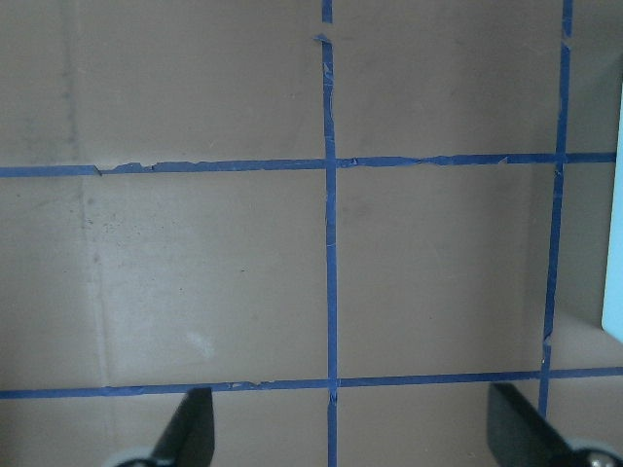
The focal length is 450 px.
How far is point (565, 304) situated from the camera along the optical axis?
0.494 m

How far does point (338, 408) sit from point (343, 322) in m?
0.102

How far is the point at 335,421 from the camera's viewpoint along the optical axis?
1.669 feet

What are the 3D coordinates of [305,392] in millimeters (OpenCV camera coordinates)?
(-14, 181, 501)

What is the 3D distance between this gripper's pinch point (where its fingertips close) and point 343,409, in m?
0.375

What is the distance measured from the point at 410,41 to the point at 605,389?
0.447m

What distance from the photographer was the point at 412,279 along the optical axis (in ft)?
1.587

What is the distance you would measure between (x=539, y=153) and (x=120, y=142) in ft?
1.402

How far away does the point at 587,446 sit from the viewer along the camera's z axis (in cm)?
52.6

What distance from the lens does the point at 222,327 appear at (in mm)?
485

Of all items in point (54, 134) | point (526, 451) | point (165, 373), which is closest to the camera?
point (526, 451)

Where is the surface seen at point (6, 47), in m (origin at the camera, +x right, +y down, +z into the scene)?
(-0.300, -0.177, 0.430)

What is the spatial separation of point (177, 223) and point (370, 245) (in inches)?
7.95

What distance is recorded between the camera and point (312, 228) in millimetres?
470

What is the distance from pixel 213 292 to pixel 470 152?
306mm

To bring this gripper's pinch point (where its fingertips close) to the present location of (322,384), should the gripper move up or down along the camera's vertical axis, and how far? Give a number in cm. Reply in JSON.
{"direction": "down", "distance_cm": 11.2}

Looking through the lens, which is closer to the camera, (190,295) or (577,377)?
(190,295)

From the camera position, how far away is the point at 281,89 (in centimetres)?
44.5

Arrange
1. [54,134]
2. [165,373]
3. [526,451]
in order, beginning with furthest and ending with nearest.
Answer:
[165,373]
[54,134]
[526,451]

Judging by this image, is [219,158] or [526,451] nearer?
[526,451]

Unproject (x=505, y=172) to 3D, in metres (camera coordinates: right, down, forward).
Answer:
(0.196, -0.060, 0.468)

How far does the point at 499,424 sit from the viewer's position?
0.135m

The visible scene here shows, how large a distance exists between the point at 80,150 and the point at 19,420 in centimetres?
31.0

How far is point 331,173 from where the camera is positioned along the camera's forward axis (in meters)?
0.461

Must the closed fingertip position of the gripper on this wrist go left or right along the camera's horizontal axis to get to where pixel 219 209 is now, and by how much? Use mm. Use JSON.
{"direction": "left", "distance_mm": 112}

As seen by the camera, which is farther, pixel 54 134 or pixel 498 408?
pixel 54 134

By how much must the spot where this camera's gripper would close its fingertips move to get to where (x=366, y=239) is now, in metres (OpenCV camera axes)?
(0.041, -0.050, 0.315)
